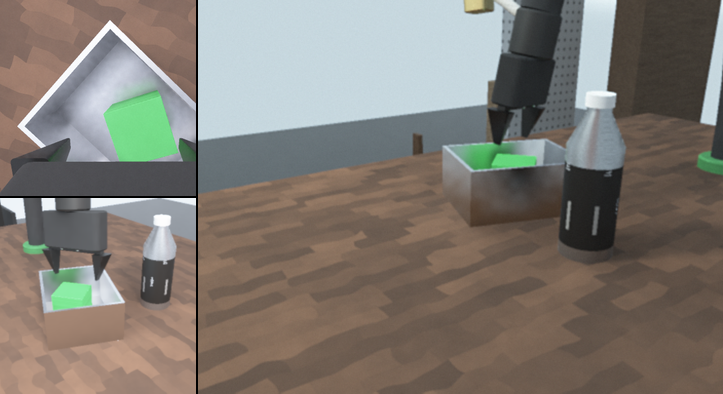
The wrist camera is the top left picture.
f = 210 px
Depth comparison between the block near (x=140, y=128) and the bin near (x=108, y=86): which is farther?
The bin

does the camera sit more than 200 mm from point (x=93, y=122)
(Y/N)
Y

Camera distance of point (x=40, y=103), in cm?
Around 20.0 cm

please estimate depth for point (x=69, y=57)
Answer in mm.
Around 265 mm

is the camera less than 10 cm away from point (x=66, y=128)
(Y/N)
N

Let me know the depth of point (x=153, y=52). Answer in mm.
Around 241 mm

